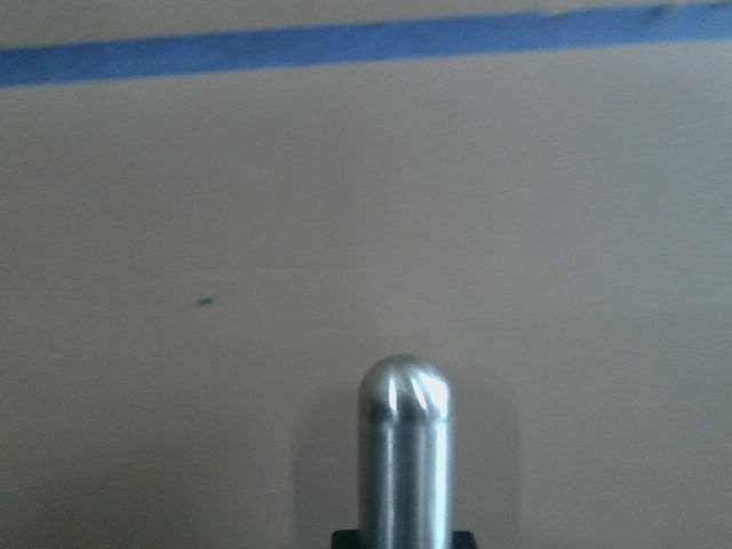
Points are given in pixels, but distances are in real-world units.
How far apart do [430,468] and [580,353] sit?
57 mm

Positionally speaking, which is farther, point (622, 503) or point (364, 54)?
point (622, 503)

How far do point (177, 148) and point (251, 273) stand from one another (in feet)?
0.13

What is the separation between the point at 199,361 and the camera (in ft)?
0.52

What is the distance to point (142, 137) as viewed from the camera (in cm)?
14.7

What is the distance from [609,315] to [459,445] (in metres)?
0.06

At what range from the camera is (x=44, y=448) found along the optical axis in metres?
0.16

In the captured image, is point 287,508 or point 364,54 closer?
point 364,54

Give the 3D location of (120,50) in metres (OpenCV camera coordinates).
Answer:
(-0.066, -0.061, 0.142)

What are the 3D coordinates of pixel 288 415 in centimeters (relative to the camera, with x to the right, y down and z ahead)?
(-2.3, 4.2, 16.1)

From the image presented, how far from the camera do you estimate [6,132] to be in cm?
14.5

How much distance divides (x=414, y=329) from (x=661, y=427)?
8.5 centimetres

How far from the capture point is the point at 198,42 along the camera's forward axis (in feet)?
0.47

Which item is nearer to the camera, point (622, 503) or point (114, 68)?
point (114, 68)

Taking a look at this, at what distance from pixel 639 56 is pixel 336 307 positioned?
10.9cm

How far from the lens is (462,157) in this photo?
0.15 metres

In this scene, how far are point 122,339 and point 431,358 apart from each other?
9.2 cm

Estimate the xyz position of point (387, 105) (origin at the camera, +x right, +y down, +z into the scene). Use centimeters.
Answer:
(0.6, -4.7, 14.6)

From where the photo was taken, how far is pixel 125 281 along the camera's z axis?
0.15m

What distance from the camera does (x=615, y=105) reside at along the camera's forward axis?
0.15 meters

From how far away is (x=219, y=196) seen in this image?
150 mm
